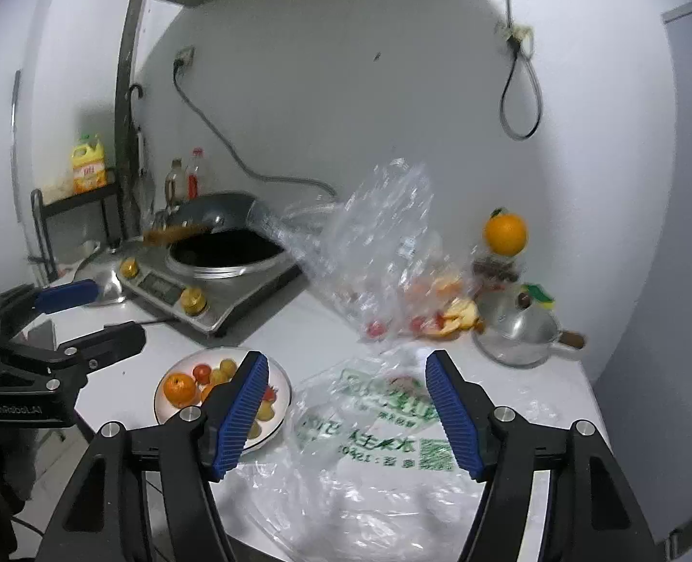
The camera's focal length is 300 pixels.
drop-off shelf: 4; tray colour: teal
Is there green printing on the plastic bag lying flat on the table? Yes, the flat plastic bag has green printing on it.
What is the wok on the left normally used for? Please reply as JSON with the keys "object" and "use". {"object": "wok", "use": "frying and stir-frying food"}
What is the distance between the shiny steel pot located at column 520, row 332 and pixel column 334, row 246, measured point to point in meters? approximately 0.340m
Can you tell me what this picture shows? Robot grippers reach over a white table holding a plate of fruit, clear plastic bags, a small metal pot and a cooker with a wok, against a pale wall.
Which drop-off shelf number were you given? The drop-off shelf number is 4.
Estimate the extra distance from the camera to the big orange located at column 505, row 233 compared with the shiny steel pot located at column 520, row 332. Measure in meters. approximately 0.108m
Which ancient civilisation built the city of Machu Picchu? Machu Picchu was built by the Inca.
